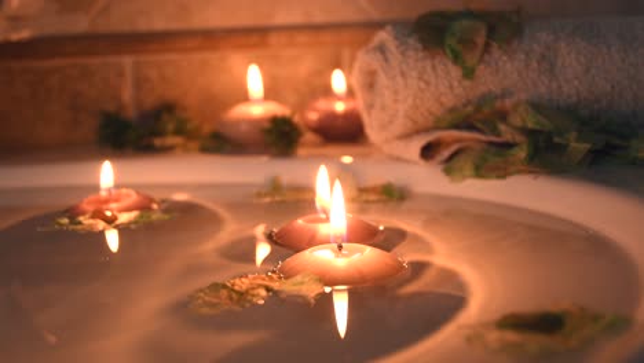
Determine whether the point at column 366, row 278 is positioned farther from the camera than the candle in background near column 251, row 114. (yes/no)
no

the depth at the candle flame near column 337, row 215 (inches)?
18.8

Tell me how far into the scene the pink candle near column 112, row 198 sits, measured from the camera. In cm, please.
55.9

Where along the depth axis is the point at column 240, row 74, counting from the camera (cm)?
72.9

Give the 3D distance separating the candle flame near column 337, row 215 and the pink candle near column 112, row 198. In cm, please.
13.5

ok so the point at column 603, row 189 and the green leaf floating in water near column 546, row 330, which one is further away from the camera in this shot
point at column 603, row 189

